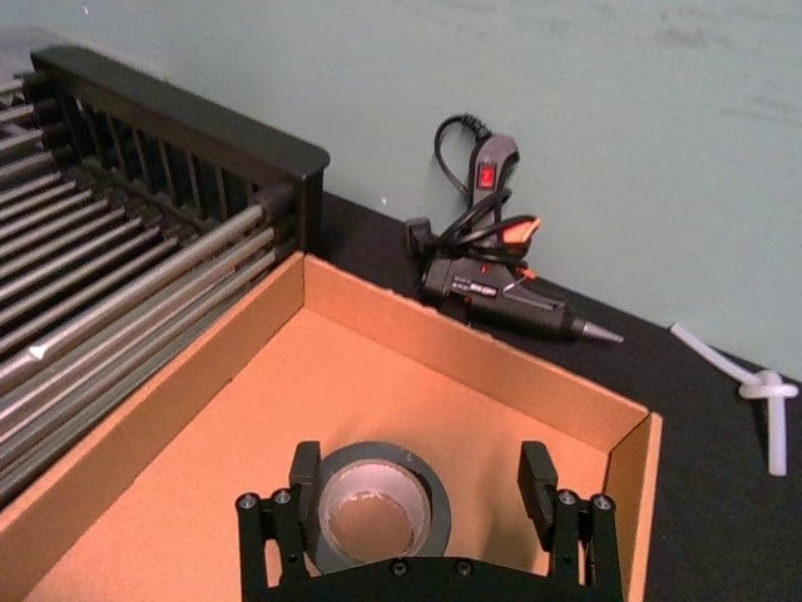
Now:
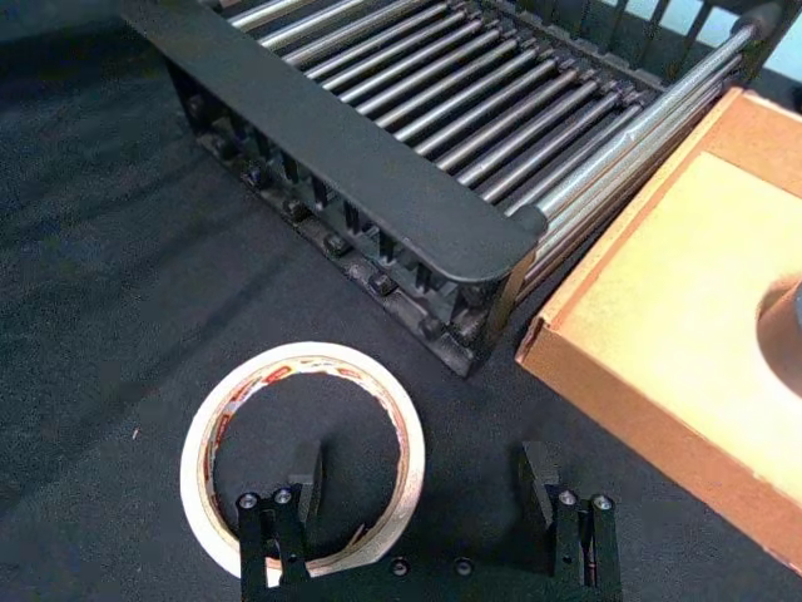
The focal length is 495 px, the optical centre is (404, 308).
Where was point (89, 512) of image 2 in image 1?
out of view
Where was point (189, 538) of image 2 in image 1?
out of view
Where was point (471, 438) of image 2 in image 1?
out of view
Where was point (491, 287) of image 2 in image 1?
out of view
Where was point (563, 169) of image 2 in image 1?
hidden
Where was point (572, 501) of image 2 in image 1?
on the gripper
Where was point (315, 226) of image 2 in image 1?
out of view
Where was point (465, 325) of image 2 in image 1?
out of view
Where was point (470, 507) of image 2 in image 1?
out of view
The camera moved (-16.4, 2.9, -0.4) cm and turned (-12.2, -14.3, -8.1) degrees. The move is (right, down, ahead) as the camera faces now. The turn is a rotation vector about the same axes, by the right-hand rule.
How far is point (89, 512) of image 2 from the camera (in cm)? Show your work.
In image 1: out of view, so can't triangulate
Depth by eye: about 18.4 cm
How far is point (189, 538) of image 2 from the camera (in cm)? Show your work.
In image 1: out of view, so can't triangulate
Depth by eye: about 18.0 cm
